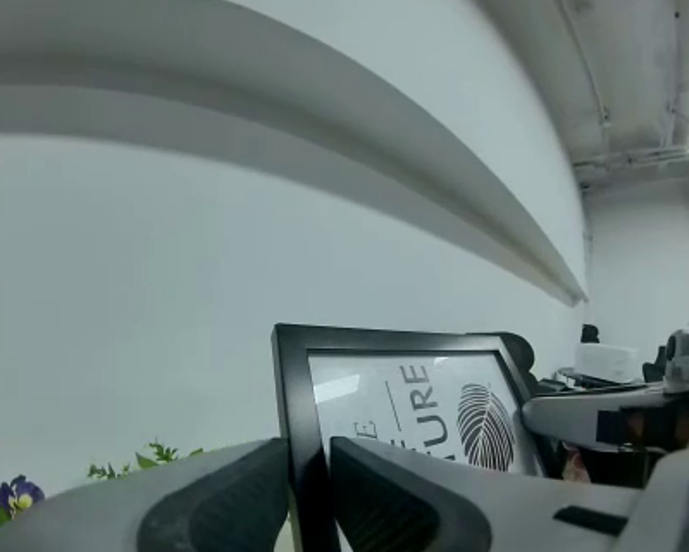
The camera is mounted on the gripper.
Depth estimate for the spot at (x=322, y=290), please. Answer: 48.3 centimetres
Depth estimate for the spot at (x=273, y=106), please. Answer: 44.0 centimetres
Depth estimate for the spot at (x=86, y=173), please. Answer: 25.1 centimetres
